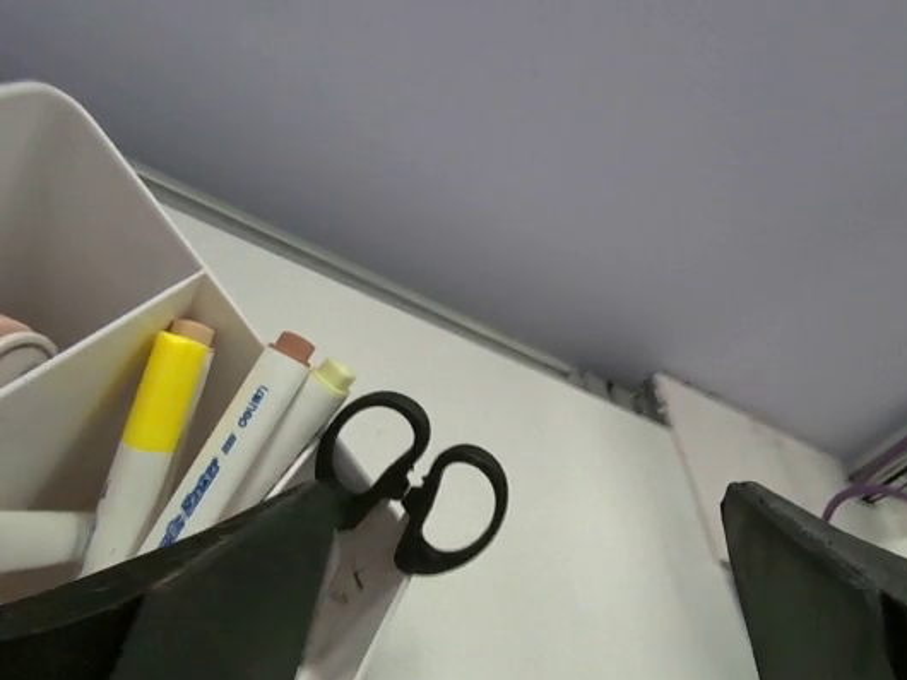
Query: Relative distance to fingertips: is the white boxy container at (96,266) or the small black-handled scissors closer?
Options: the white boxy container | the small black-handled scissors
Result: the small black-handled scissors
